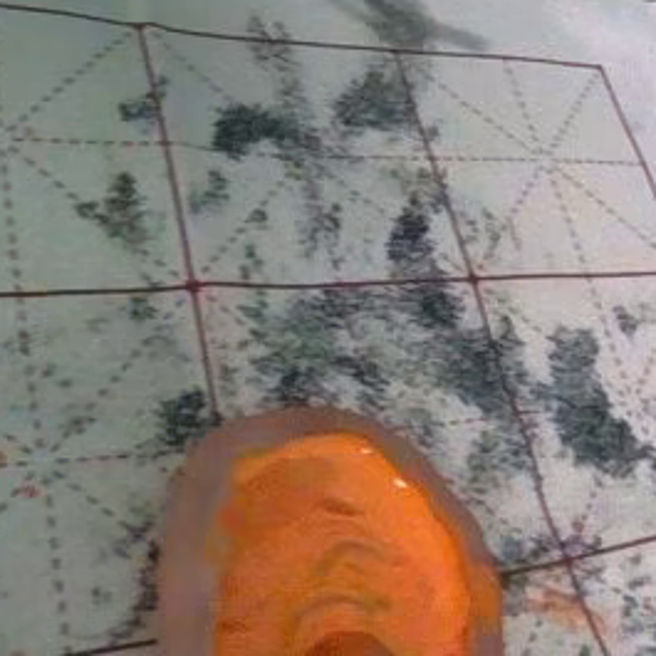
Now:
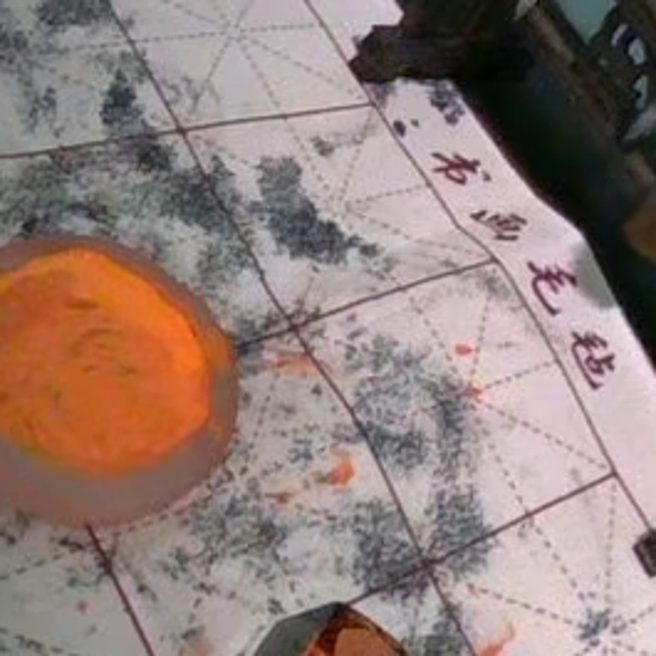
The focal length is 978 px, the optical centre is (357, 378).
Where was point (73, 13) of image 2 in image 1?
[373, 113]
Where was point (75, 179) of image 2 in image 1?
[347, 326]
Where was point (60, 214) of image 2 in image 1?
[325, 370]
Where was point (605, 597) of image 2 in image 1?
out of view
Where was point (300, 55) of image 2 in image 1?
[615, 200]
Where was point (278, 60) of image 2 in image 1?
[590, 203]
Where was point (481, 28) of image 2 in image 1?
out of view
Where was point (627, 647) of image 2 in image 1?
out of view
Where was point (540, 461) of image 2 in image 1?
out of view
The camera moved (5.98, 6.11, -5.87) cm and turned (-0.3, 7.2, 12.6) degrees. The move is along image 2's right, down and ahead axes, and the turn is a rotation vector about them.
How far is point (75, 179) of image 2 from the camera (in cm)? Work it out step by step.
Match in image 1: (347, 326)
Lens distortion: small
With the camera's turn undone = (347, 326) rotated by (0.3, -7.2, -12.6) degrees = (212, 337)
Disparity in y = 337 - 179 = 158 px
Pixels from centre = 337 - 378 = -41 px
Depth = (focal length * move down - pixels from centre * move ahead) / disparity = (978 * 6.11 - (-41) * (-5.87)) / 158 = (5975.58 - 240.67) / 158 = 5734.91 / 158 = 36.3 cm
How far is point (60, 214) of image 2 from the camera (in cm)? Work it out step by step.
Match in image 1: (325, 370)
Lens distortion: small
With the camera's turn undone = (325, 370) rotated by (0.3, -7.2, -12.6) degrees = (200, 386)
Disparity in y = 386 - 214 = 172 px
Pixels from centre = 386 - 378 = 8 px
Depth = (focal length * move down - pixels from centre * move ahead) / disparity = (978 * 6.11 - 8 * (-5.87)) / 172 = (5975.58 - (-46.96)) / 172 = 6022.54 / 172 = 35.0 cm
